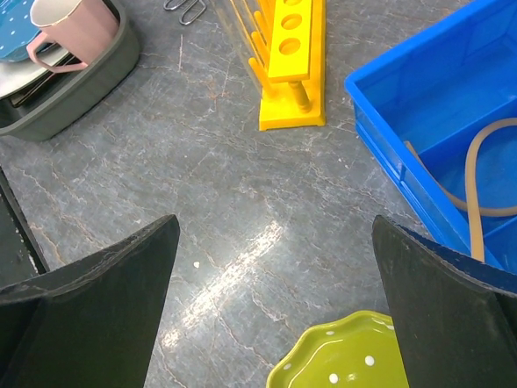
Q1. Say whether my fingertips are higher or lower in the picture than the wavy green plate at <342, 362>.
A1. higher

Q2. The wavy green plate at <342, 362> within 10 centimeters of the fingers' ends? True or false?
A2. false

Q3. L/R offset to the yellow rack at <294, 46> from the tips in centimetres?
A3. right 1.9 centimeters

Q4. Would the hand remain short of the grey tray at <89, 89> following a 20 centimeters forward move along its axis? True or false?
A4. true

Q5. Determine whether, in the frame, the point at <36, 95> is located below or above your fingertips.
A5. above

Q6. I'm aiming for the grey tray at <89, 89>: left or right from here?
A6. left

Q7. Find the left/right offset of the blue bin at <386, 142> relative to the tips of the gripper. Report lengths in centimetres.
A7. right 9.0 centimeters

